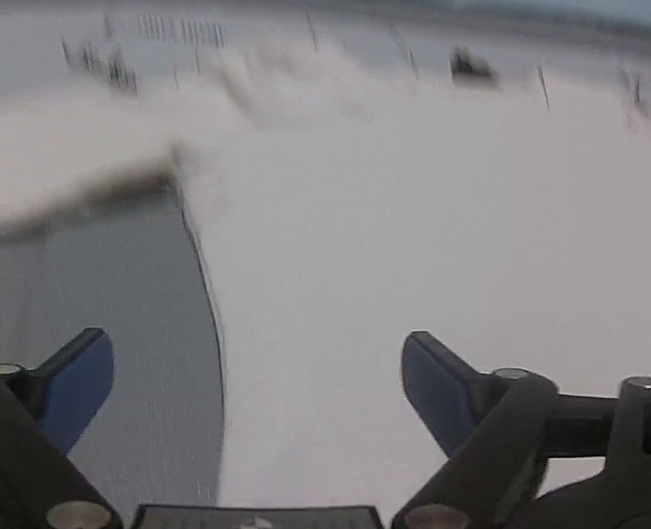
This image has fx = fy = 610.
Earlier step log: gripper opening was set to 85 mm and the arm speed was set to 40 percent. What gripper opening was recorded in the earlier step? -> The gripper opening was recorded as 85 mm.
how far is it the surface at [525, 395] to the point seen at [482, 236]
(Unit: millimeters) -> 369 mm
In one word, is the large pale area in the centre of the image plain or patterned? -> Plain
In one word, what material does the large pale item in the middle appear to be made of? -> Fabric
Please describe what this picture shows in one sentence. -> The picture shows a gripper with two dark blue-tipped fingers above a large, pale, cloth-like expanse, with a grey surface visible at the left and small dark marks near the top.
